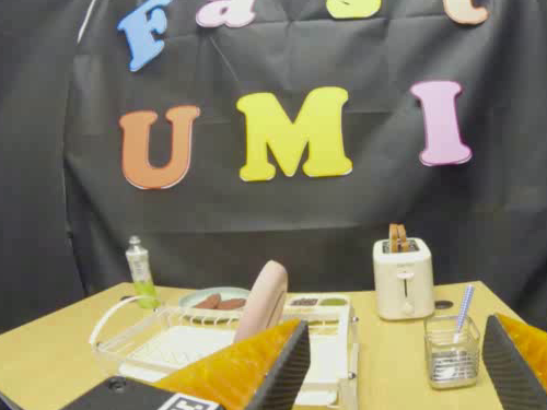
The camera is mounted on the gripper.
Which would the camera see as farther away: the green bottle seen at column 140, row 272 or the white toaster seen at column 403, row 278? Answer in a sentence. Ranking the green bottle seen at column 140, row 272 and the white toaster seen at column 403, row 278 by depth, the farther comes out as the green bottle.
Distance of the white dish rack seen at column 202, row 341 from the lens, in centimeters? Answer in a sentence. The camera is separated from the white dish rack seen at column 202, row 341 by 66cm.
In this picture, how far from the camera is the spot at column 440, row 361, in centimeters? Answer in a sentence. In camera coordinates, the spot at column 440, row 361 has a depth of 42cm.
